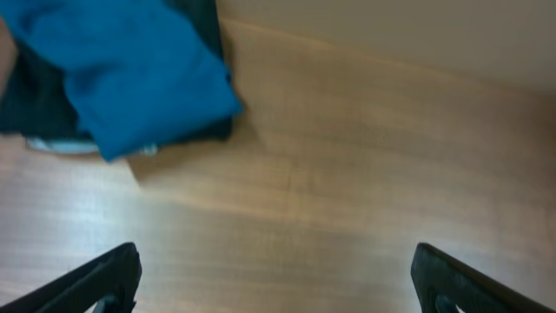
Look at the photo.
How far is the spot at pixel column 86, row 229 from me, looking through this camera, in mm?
356 millimeters
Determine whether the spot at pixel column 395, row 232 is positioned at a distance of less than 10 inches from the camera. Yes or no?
No
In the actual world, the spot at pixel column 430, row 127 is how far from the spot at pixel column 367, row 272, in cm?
30.4 centimeters
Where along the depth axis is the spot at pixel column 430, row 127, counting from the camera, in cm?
53.3 centimeters
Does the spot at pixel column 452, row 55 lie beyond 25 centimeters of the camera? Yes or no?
Yes
